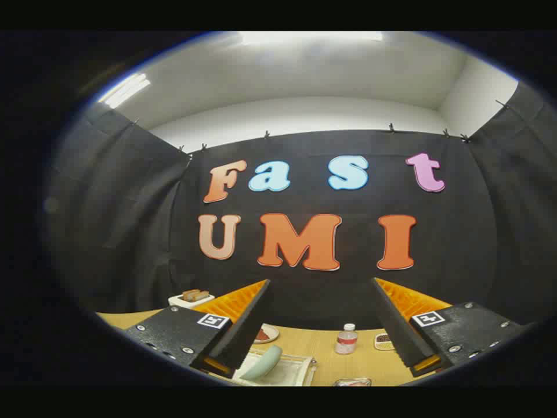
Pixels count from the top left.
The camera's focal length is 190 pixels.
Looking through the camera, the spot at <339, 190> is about 651 millimeters away.
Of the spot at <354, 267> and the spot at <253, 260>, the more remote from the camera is the spot at <253, 260>.
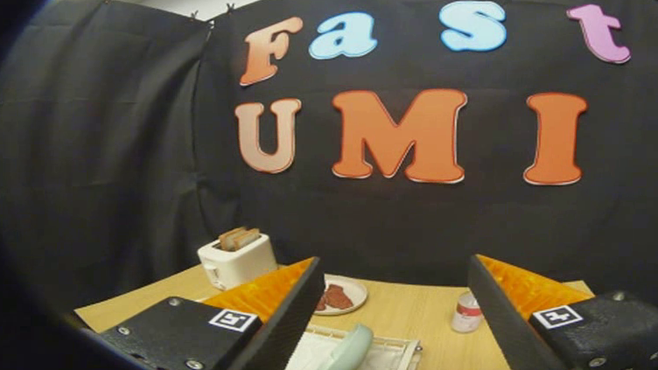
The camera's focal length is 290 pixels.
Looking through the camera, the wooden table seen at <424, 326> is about 548 millimeters away.
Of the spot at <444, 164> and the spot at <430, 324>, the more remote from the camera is the spot at <444, 164>.
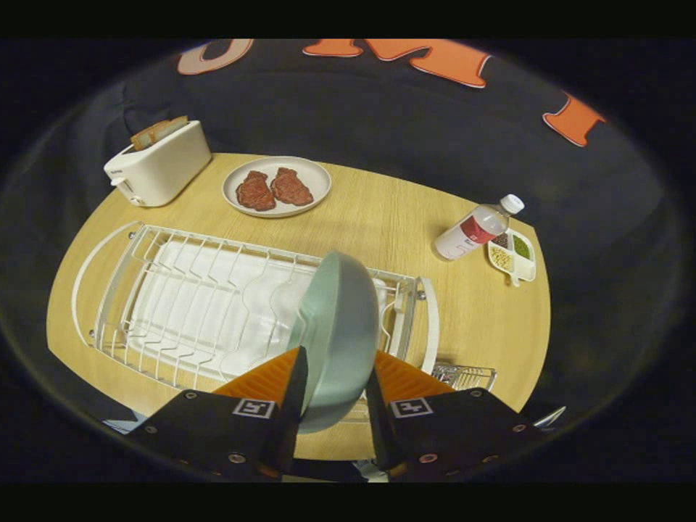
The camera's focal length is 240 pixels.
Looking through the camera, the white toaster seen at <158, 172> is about 288 millimeters away.
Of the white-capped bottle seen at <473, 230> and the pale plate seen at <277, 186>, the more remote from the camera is the pale plate.
